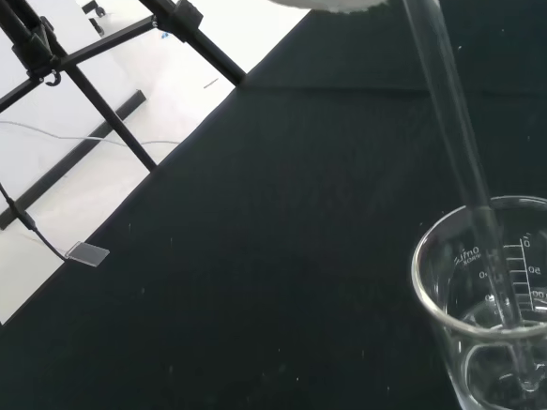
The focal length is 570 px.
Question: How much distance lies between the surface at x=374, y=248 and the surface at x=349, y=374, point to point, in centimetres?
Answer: It comes to 9.3 cm.

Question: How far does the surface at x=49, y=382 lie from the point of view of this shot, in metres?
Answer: It's about 0.402 m away.

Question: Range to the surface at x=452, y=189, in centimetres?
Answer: Its depth is about 38.8 cm.

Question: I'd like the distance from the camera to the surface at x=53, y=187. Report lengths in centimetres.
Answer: Estimated at 223.2 cm.

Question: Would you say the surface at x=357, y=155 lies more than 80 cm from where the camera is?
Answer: no

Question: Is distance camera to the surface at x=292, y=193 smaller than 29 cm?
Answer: no

